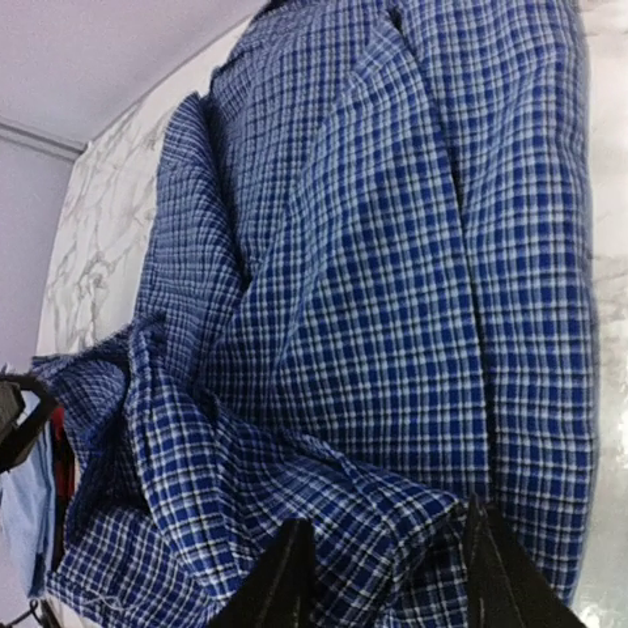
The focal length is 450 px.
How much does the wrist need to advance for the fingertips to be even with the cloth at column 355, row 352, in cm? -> 6.7 cm
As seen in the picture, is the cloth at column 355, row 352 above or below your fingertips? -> above
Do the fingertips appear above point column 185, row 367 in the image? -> no
